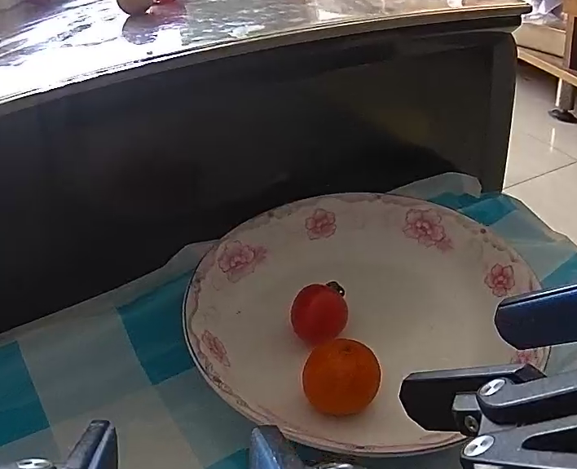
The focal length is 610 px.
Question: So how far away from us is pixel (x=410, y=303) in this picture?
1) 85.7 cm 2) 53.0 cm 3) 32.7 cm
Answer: 3

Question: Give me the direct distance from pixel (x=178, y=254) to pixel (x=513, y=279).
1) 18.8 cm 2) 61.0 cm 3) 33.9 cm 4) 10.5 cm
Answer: 1

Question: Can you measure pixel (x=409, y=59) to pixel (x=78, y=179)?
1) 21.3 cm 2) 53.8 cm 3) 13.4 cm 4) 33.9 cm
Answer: 1

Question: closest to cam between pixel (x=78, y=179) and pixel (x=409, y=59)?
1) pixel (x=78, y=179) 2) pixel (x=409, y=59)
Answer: 1

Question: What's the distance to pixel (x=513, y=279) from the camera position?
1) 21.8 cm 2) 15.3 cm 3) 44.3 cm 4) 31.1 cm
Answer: 4

